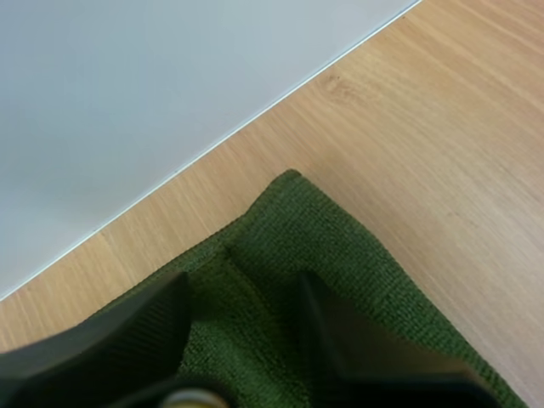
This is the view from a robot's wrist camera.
Looking at this photo, what's the depth of the green towel near <348, 246>? Tell me briefly. 4.6 inches or so.
What's the distance from my viewpoint to the spot at pixel <19, 278>? Answer in a sentence. I'd estimate 5.9 inches.
is the spot at pixel <427, 48> closer than 9 inches to the camera
True or false? True
distance camera the spot at pixel <267, 104>
Answer in a sentence. The depth is 6.1 inches.
In this picture, how far from the camera is the spot at pixel <469, 104>? Tell me briefly. 5.4 inches or so.
Depth comparison between the spot at pixel <276, 236> and the spot at pixel <274, 115>: which is farther? Answer in a sentence. That would be the spot at pixel <274, 115>.
Looking at this photo, what's the depth of the spot at pixel <482, 172>? Tell me briefly. About 5.0 inches from the camera.
